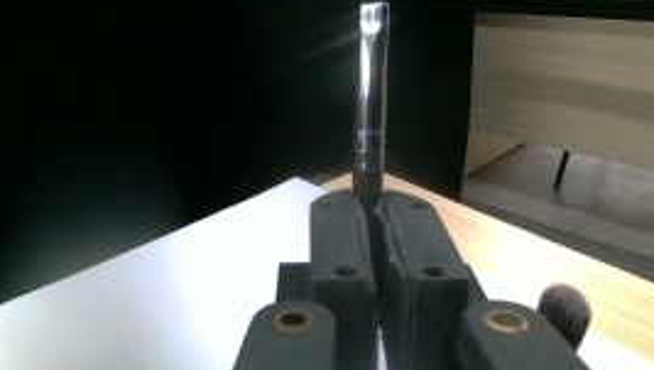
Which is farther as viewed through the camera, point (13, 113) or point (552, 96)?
point (552, 96)

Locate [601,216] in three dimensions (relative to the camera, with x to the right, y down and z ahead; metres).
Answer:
(0.853, 0.100, 1.659)

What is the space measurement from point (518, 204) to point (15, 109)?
153.8cm

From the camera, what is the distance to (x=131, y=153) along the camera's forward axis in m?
0.786

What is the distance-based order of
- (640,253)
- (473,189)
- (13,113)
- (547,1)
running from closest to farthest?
1. (13,113)
2. (547,1)
3. (640,253)
4. (473,189)

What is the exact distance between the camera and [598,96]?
4.576 feet

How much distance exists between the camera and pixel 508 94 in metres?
1.597

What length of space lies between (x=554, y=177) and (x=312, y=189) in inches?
61.99

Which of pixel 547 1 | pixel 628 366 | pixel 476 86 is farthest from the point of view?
pixel 476 86

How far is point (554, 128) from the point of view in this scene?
1525 millimetres

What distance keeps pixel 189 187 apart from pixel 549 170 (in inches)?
60.02

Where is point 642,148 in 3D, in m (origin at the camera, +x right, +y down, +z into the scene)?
(0.803, -0.093, 1.360)

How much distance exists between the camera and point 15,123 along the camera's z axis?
0.678m

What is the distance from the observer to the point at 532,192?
1.854 meters

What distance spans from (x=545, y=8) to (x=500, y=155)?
1136 millimetres

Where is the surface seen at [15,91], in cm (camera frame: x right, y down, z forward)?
(-39.3, -11.7, 66.7)

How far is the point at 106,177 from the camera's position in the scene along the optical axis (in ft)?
2.535

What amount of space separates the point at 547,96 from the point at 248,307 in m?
1.326

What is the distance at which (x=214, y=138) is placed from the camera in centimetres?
87.0

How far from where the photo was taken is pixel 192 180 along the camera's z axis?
2.836ft

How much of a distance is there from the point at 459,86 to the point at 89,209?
89.4 centimetres

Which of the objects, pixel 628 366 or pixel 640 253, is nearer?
pixel 628 366

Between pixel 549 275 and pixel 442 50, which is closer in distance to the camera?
pixel 549 275
